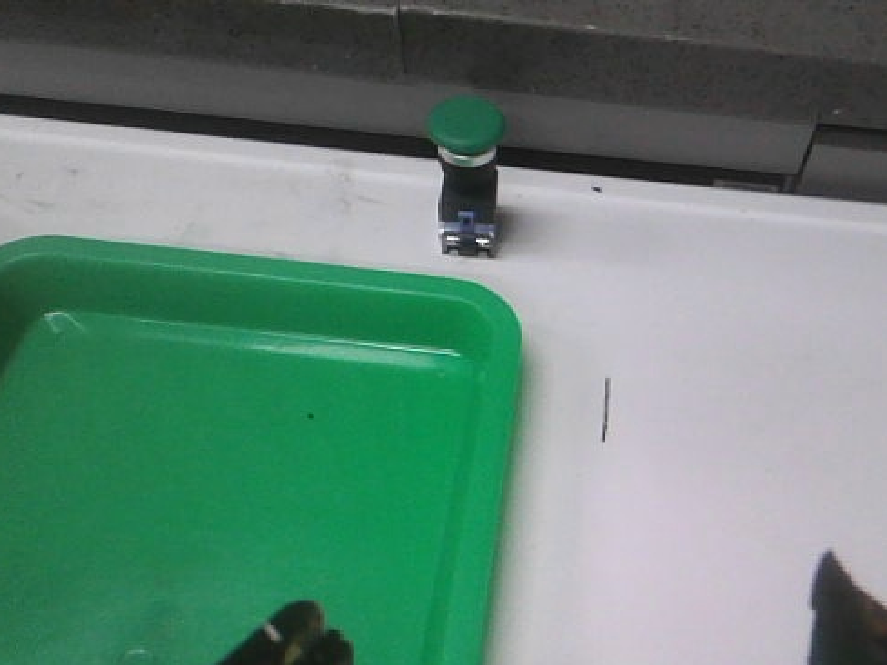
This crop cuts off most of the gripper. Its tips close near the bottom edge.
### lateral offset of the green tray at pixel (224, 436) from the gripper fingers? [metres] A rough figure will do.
left 0.16 m

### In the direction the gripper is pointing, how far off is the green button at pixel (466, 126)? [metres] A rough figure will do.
0.36 m

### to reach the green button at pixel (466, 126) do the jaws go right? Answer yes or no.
no

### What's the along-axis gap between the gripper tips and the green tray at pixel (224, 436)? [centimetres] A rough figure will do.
28 cm

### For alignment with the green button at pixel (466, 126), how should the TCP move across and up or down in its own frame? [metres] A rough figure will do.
left 0.05 m, then up 0.05 m

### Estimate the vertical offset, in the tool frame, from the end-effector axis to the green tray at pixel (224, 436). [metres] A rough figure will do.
down 0.08 m

